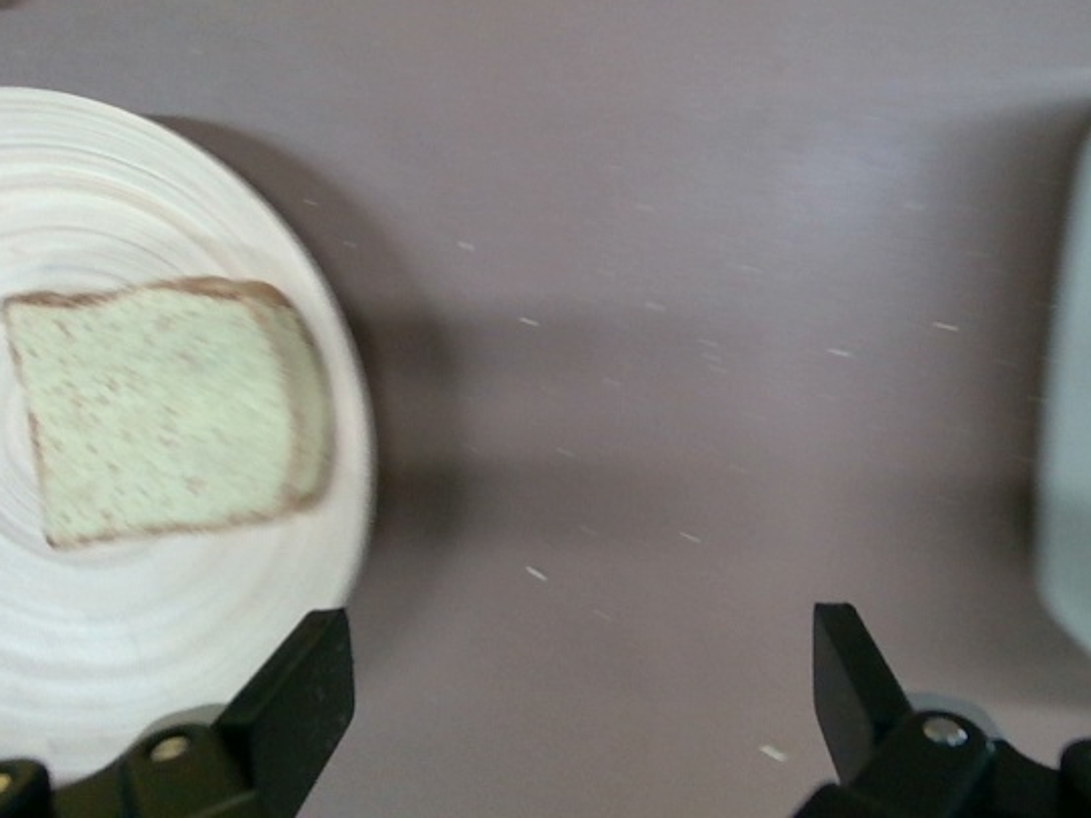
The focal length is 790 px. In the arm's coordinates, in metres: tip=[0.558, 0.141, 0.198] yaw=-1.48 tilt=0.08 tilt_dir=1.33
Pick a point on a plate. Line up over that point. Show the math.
Plate: pixel (128, 634)
Where the gripper would land: (640, 428)
Offset right in the image ~ -0.244 m
Offset up in the image ~ -0.098 m
Image right, in the arm's axes = (cos(yaw), sin(yaw)) = (cos(-1.48), sin(-1.48)) = (0.091, -0.996)
Image up, in the arm's axes = (-sin(yaw), cos(yaw)) = (0.996, 0.091)
Move = offset right * image right + offset up * image up = -0.244 * (0.091, -0.996) + (-0.098) * (0.996, 0.091) = (-0.120, 0.234) m
Target = tip + move = (0.558, 0.141) + (-0.120, 0.234) = (0.438, 0.375) m
Distance to move = sqrt((-0.120)**2 + 0.234**2) = 0.263 m
Already lined up (within 0.02 m)? 0.263 >= 0.02, so no
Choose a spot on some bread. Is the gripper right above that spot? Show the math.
Bread: pixel (177, 393)
Where the gripper would land: (640, 428)
Offset right in the image ~ -0.203 m
Offset up in the image ~ 0.019 m
Image right, in the arm's axes = (cos(yaw), sin(yaw)) = (cos(-1.48), sin(-1.48)) = (0.091, -0.996)
Image up, in the arm's axes = (-sin(yaw), cos(yaw)) = (0.996, 0.091)
Move = offset right * image right + offset up * image up = -0.203 * (0.091, -0.996) + 0.019 * (0.996, 0.091) = (0.000, 0.204) m
Target = tip + move = (0.558, 0.141) + (0.000, 0.204) = (0.558, 0.345) m
Distance to move = sqrt(0.000**2 + 0.204**2) = 0.204 m
Lined up (within 0.02 m)? 0.204 >= 0.02, so no
